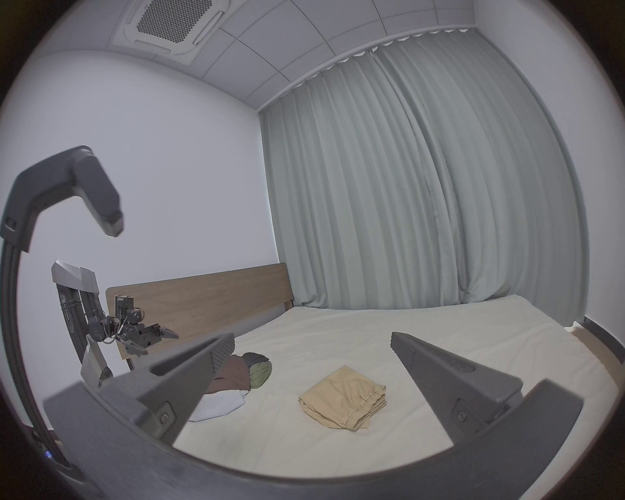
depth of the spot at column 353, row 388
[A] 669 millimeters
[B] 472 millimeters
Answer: [B]
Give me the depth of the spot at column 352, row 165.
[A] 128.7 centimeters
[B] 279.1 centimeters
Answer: [A]
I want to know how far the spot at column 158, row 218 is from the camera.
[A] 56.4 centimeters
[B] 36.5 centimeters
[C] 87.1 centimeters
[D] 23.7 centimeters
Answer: [C]
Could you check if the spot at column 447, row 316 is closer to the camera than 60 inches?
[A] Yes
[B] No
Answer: [A]
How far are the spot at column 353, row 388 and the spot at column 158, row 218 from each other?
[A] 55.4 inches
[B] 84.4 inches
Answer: [A]
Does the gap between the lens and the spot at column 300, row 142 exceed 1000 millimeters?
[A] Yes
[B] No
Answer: [A]
